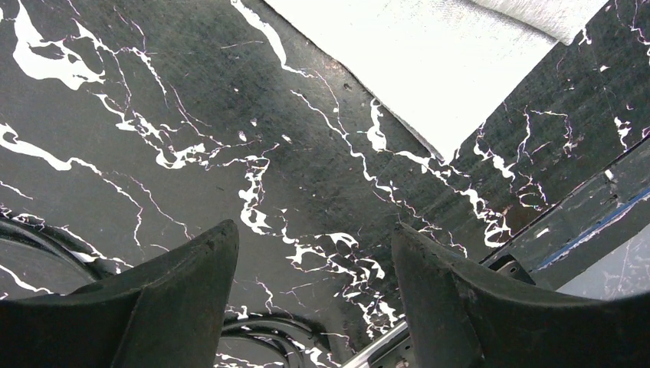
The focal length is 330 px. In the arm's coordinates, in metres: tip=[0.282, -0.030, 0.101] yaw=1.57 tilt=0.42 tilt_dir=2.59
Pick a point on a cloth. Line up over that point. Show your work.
Cloth: at (558, 17)
Where the gripper would land: (285, 149)
Offset right in the image ≈ 0.169 m
Offset up in the image ≈ 0.081 m
Image right, in the arm's axes = (cos(yaw), sin(yaw)) = (cos(1.57), sin(1.57)) = (0.001, 1.000)
Image up, in the arm's axes = (-sin(yaw), cos(yaw)) = (-1.000, 0.001)
Move = offset right × image right + offset up × image up = 0.169 × (0.001, 1.000) + 0.081 × (-1.000, 0.001) = (-0.081, 0.169) m
New position = tip + move = (0.282, -0.030) + (-0.081, 0.169) = (0.201, 0.139) m
Distance to move = √((-0.081)² + 0.169²) = 0.187 m
Lined up before the move (within 0.02 m)? 0.187 ≥ 0.02, so no
